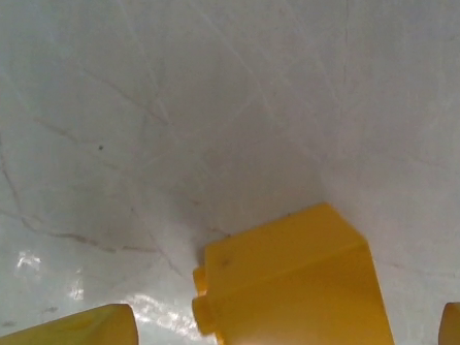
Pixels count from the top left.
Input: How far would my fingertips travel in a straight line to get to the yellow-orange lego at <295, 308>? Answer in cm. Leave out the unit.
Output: 0.5
